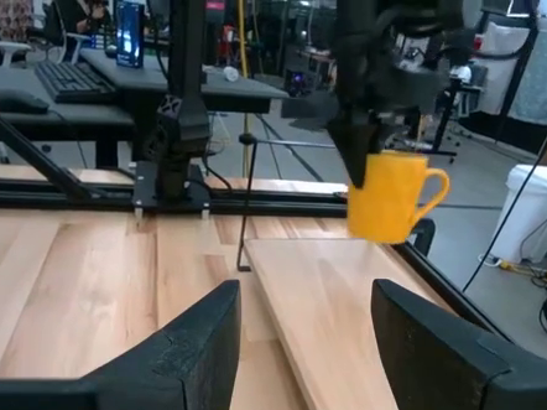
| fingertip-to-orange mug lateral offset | right: 115 millimetres |
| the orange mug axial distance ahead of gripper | 333 millimetres |
